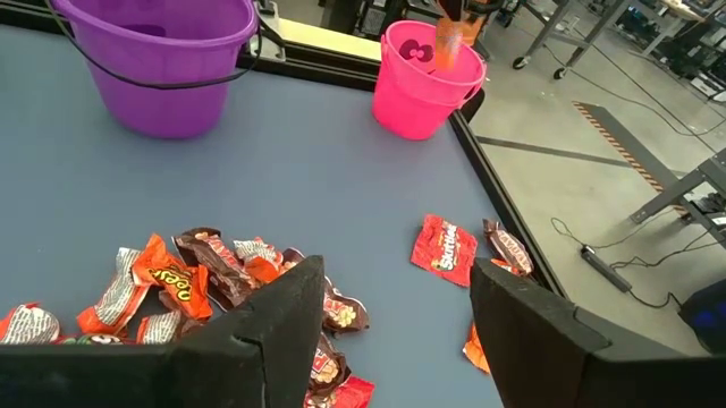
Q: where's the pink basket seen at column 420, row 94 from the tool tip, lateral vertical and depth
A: 5.9 cm to the right, 2.5 cm up, 40.1 cm forward
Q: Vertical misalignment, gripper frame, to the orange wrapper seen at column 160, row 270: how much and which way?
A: 8.3 cm down
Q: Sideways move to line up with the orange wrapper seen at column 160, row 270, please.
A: 16.2 cm to the left
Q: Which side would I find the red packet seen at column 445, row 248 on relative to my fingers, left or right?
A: right
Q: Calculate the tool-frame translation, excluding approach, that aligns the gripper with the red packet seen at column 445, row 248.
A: 7.9 cm to the right, 13.6 cm down
